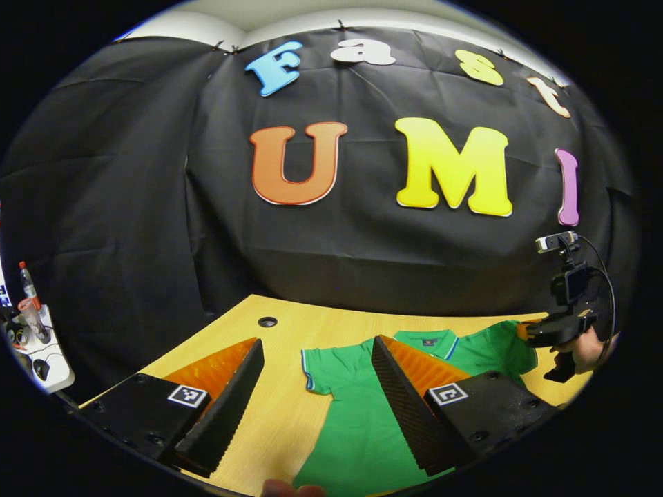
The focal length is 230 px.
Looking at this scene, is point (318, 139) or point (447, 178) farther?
point (318, 139)

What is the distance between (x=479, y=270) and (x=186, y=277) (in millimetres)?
900

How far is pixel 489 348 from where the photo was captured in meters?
0.358

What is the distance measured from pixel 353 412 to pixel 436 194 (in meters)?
0.557

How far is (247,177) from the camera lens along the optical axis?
630 mm

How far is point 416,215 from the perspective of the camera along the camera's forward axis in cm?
52.8

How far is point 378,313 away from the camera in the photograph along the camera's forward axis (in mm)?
586

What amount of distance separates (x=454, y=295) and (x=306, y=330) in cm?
41.4

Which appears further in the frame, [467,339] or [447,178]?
[447,178]

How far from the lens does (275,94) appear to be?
1.844ft

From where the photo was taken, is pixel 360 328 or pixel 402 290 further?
pixel 402 290

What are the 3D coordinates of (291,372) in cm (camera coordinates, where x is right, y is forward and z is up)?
(-7.1, 34.2, -25.8)

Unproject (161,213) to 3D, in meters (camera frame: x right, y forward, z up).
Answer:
(-0.527, 0.535, 0.128)

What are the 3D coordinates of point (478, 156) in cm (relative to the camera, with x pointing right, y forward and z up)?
(39.3, 44.0, 27.7)

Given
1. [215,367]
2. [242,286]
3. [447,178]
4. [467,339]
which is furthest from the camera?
[242,286]

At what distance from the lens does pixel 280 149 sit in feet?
1.948

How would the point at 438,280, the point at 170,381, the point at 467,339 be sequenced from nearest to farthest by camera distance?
the point at 170,381, the point at 467,339, the point at 438,280

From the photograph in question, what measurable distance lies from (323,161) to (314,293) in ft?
1.414

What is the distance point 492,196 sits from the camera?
17.75 inches

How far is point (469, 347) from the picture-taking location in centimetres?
38.3

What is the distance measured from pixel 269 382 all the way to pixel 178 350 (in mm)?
226

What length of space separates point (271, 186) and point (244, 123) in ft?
0.979

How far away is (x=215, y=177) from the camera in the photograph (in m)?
0.612
